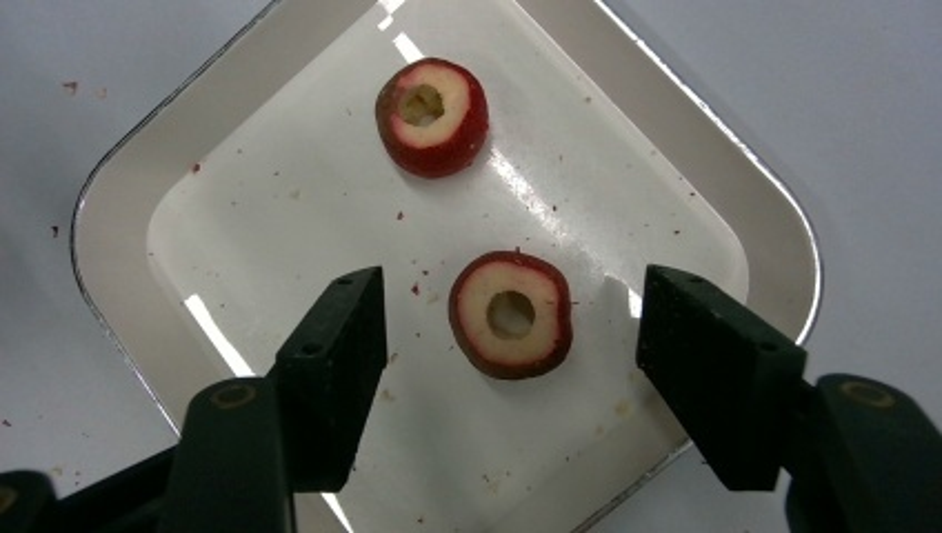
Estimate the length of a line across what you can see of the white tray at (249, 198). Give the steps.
True size: about 15.0 cm
Edges: (236, 38), (639, 482)
Apparent size = sqrt((639 - 236)^2 + (482 - 38)^2) = 600 px
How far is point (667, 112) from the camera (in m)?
0.12
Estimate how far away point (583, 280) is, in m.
0.13
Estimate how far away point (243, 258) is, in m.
0.14
